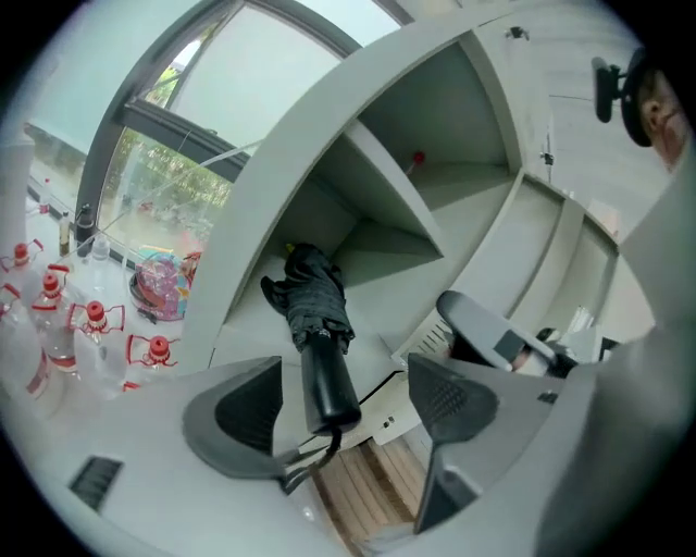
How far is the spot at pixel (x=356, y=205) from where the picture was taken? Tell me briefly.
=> 45.0 cm.
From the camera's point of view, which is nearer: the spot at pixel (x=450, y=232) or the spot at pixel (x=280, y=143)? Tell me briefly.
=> The spot at pixel (x=280, y=143), it seems.
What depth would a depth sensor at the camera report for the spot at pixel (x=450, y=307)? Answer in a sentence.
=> Its depth is about 12.4 cm.
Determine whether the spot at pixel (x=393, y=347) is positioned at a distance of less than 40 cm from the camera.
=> Yes
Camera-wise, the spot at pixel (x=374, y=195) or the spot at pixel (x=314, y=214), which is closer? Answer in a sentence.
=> It looks like the spot at pixel (x=374, y=195) is nearer.
